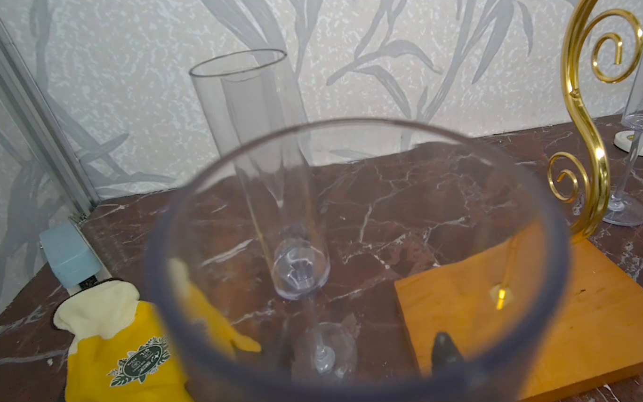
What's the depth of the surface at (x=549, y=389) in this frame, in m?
about 0.223 meters
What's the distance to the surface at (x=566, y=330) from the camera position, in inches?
about 9.9 inches
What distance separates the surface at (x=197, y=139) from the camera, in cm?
about 58.9 centimeters
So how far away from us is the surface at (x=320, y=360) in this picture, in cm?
about 20.3 centimeters
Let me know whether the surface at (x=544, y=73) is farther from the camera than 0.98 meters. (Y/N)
N
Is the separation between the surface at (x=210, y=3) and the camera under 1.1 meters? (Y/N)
Y
